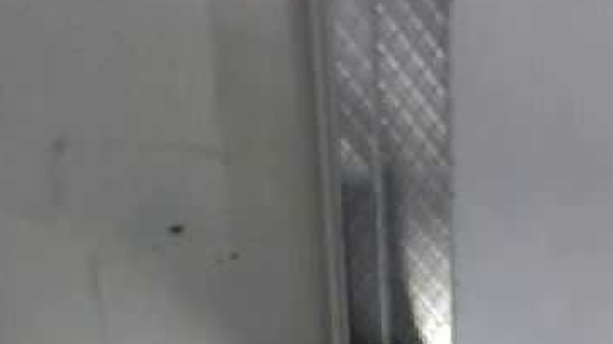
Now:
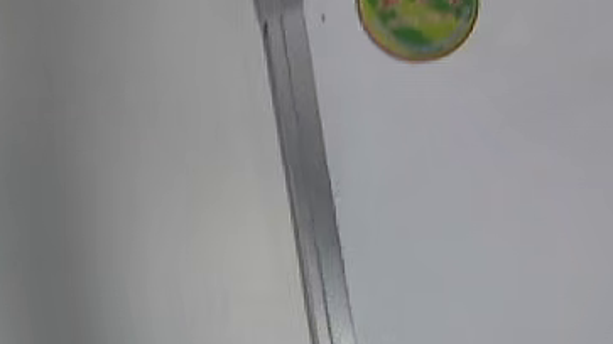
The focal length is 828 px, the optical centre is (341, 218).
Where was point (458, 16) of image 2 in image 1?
out of view
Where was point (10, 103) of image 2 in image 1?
out of view
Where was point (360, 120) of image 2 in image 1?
out of view
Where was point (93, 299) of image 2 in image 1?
out of view
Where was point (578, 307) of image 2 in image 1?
out of view
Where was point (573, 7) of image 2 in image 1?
out of view
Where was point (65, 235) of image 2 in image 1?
out of view
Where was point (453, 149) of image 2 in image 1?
out of view
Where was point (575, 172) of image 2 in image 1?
out of view
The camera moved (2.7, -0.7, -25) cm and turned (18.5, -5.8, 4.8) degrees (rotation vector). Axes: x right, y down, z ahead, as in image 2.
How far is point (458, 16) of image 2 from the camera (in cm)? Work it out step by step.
Match in image 1: out of view, so can't triangulate
Depth by eye ≈ 36.9 cm
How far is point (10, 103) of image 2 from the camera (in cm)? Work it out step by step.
Match in image 1: out of view, so can't triangulate
Depth by eye ≈ 35.5 cm
